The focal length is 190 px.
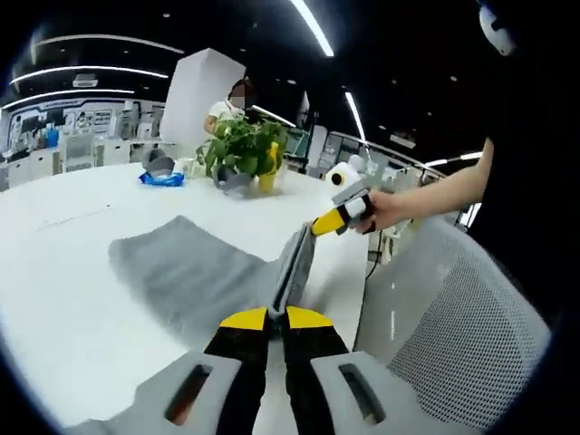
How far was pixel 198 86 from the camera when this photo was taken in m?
2.417

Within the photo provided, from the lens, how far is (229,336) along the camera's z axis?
0.234 ft

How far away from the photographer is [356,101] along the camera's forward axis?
3.512 metres

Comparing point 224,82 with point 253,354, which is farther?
point 224,82

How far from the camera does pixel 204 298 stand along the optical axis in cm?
21.8

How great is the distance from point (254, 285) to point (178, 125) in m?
3.499

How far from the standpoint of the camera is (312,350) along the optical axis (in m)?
0.062

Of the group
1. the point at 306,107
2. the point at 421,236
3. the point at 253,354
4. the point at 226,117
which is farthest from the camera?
the point at 306,107

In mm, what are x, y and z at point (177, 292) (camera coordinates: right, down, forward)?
(-137, 94, 212)

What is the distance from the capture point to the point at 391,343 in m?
0.178

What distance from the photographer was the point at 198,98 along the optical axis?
100.50 inches

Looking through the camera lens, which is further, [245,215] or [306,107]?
[306,107]

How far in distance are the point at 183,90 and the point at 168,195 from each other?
3.385 metres

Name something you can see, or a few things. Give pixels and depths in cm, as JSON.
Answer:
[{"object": "potted plant", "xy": [243, 149], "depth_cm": 68.2}]

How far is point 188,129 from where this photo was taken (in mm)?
2684

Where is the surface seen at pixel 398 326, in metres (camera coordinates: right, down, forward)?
(0.158, 0.144, 0.195)

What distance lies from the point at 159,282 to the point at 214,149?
0.607m

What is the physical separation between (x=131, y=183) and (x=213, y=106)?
4.213 ft
